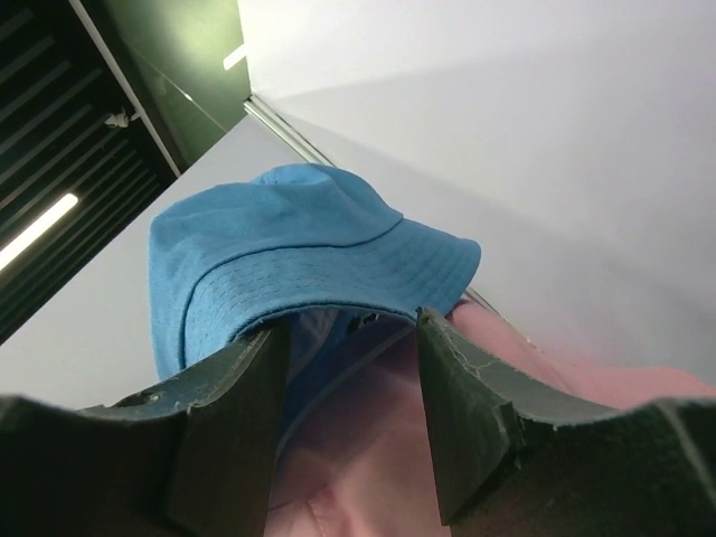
Question: Give the pixel coordinates of the brim.
Answer: x=291, y=246

